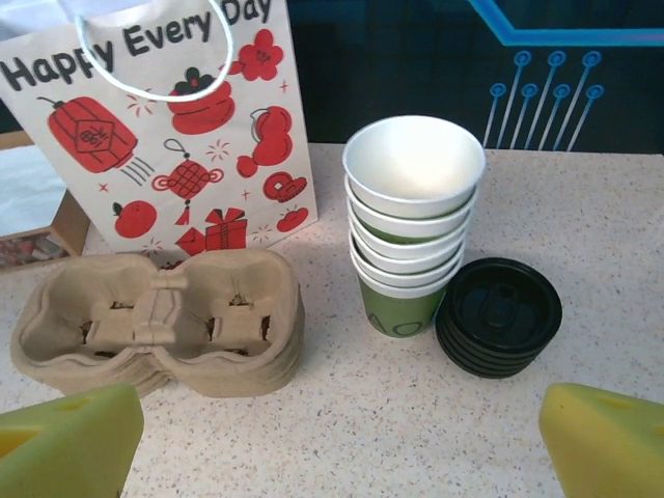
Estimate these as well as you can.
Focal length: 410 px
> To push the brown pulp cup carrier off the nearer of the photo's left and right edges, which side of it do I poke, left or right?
Right
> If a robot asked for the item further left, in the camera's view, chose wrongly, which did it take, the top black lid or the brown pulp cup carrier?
The top black lid
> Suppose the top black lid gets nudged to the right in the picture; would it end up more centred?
No
